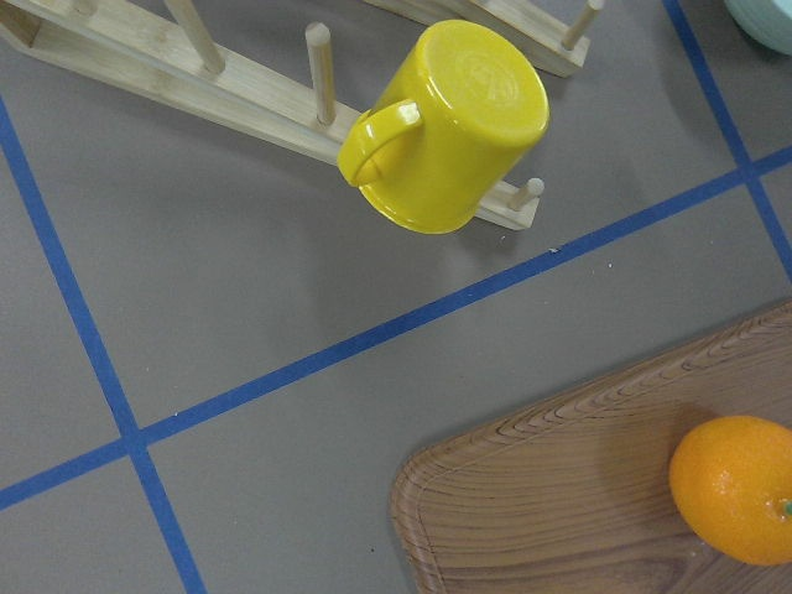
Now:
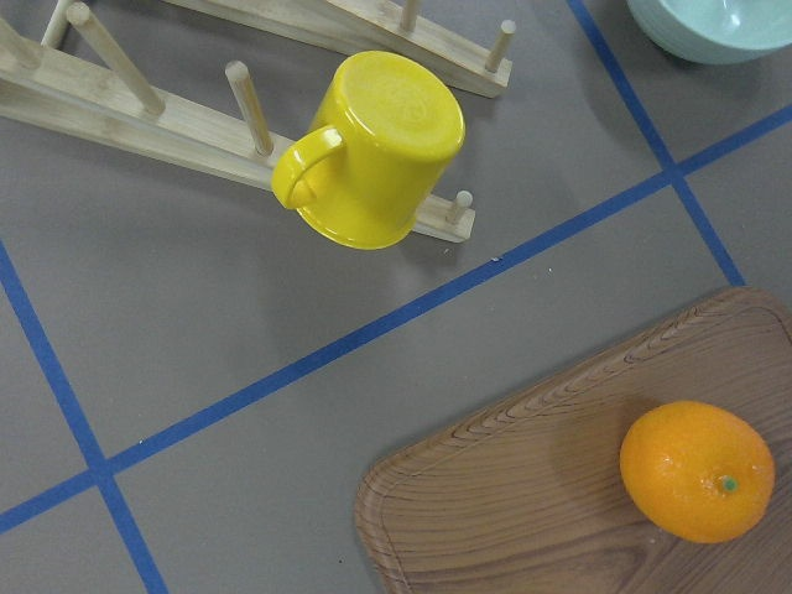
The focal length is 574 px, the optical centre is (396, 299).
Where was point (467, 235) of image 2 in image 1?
[528, 223]
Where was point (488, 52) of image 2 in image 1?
[566, 28]
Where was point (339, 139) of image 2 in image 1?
[417, 115]
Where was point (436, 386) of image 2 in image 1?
[482, 379]
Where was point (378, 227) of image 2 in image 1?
[441, 210]
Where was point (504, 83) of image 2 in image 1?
[579, 63]
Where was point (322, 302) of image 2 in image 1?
[370, 283]
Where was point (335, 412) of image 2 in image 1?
[377, 398]
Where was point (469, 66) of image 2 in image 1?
[545, 41]
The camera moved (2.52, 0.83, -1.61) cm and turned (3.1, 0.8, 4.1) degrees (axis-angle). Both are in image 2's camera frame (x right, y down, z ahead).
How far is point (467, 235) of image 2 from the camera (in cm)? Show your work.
Same point in image 1: (528, 223)
Lens distortion: small
Corrected for the turn = (528, 223) rotated by (-3.1, -0.8, -4.1) degrees = (514, 246)
Shift in x = 514 - 467 = 47 px
Pixels from centre = 514 - 396 = 118 px
Depth = (focal length * move right - pixels from centre * move ahead) / shift = (574 * 2.52 - 118 * (-1.61)) / 47 = (1446.48 - (-189.98)) / 47 = 1636.46 / 47 = 34.8 cm
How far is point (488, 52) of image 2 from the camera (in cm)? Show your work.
Same point in image 1: (566, 28)
Lens distortion: small
Corrected for the turn = (566, 28) rotated by (-3.1, -0.8, -4.1) degrees = (535, 55)
Shift in x = 535 - 488 = 47 px
Pixels from centre = 535 - 396 = 139 px
Depth = (focal length * move right - pixels from centre * move ahead) / shift = (574 * 2.52 - 139 * (-1.61)) / 47 = (1446.48 - (-223.79)) / 47 = 1670.27 / 47 = 35.5 cm
